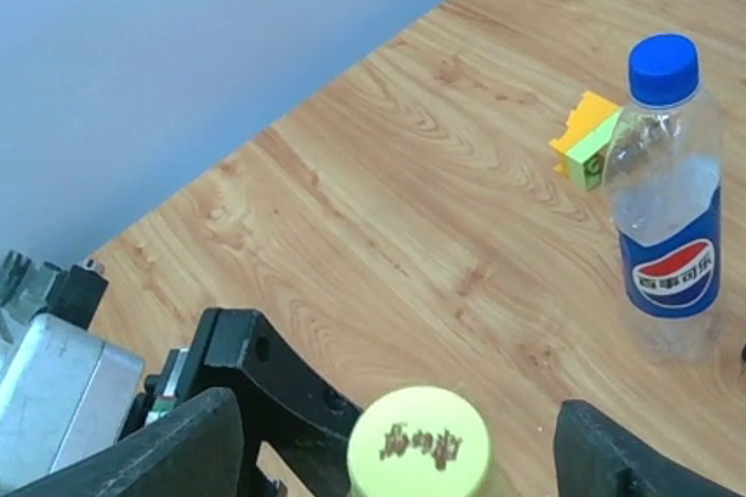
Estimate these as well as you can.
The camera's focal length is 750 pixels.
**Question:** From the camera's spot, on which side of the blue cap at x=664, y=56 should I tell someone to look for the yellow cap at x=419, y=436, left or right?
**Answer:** left

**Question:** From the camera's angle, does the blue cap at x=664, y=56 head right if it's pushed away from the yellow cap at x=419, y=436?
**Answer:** yes

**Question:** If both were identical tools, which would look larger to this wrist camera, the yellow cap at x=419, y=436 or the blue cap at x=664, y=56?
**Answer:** the yellow cap

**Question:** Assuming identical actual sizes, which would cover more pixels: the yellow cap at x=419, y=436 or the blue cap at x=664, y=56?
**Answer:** the yellow cap

